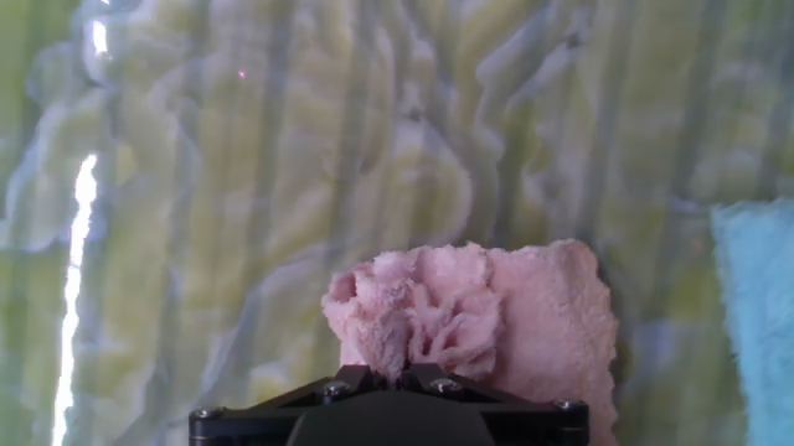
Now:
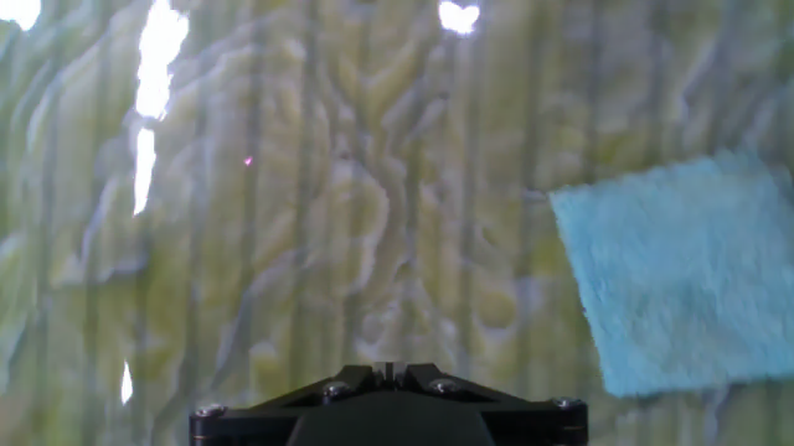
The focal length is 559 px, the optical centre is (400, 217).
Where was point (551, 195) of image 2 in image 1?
[713, 210]
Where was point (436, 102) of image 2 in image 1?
[560, 50]
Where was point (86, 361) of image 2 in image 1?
[11, 361]
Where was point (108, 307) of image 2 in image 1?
[44, 292]
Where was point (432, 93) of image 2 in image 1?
[557, 36]
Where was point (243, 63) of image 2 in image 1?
out of view
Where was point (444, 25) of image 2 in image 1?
out of view
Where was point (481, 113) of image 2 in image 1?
[629, 76]
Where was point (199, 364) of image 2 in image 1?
[174, 385]
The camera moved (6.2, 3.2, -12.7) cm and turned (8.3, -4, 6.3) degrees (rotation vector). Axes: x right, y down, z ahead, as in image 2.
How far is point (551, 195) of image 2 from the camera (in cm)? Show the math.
In image 1: (713, 210)
Lens distortion: small
Without the rotation = (713, 210) rotated by (-8.3, 4, -6.3) degrees = (770, 254)
Shift in x = 770 − 551 = 219 px
Pixels from centre = 770 − 400 = 370 px
Depth = (focal length × move right − pixels from centre × move ahead) ÷ shift = (559 × 6.2 − 370 × (-12.7)) ÷ 219 = (3465.8 − (-4699)) ÷ 219 = 8164.8 ÷ 219 = 37.3 cm
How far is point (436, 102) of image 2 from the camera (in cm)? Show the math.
In image 1: (560, 50)
Lens distortion: small
Without the rotation = (560, 50) rotated by (-8.3, 4, -6.3) degrees = (582, 114)
Shift in x = 582 − 436 = 146 px
Pixels from centre = 582 − 400 = 182 px
Depth = (focal length × move right − pixels from centre × move ahead) ÷ shift = (559 × 6.2 − 182 × (-12.7)) ÷ 146 = (3465.8 − (-2311.4)) ÷ 146 = 5777.2 ÷ 146 = 39.6 cm
